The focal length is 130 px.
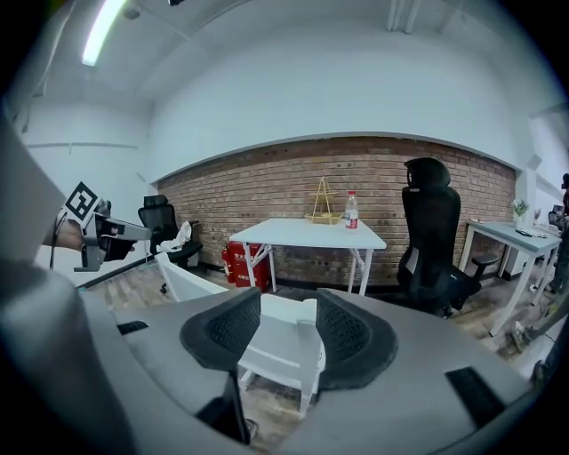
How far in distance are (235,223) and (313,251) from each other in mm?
875

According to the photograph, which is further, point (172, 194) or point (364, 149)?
point (172, 194)

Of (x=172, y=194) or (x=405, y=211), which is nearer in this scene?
(x=405, y=211)

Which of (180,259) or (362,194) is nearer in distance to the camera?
(362,194)

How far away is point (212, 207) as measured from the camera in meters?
1.498

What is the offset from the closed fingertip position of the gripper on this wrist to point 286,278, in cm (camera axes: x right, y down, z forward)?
(1.7, 53.0, 126.3)

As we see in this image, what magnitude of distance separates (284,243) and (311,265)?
0.741m

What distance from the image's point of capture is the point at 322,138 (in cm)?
95.4

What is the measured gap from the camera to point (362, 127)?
780 millimetres

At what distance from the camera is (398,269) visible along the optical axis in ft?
2.642

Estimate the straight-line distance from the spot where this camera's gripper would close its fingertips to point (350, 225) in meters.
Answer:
0.634

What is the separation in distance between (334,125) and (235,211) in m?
1.216

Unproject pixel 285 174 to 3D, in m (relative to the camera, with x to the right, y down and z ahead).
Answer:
(0.001, -0.433, 1.158)

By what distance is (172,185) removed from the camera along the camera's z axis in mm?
1714

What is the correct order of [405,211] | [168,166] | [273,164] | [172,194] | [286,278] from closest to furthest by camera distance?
1. [405,211]
2. [273,164]
3. [286,278]
4. [168,166]
5. [172,194]

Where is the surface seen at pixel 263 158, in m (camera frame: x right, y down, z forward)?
(-0.207, -0.609, 1.189)

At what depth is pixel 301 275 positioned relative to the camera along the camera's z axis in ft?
4.290

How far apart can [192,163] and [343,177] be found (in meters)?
1.619

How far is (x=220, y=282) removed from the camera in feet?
4.750

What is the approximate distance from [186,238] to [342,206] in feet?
6.139

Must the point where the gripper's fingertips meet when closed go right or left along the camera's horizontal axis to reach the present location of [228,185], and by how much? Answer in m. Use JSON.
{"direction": "left", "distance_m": 0.616}

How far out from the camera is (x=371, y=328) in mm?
52

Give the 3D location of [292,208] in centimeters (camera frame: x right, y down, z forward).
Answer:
(5.6, -13.5, 119.9)

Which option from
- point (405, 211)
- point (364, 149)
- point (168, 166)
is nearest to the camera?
point (405, 211)

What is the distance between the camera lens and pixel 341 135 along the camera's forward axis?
88.2cm

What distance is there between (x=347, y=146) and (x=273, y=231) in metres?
0.892

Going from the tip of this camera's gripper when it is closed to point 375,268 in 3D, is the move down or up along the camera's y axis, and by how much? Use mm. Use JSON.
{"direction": "down", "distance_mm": 360}
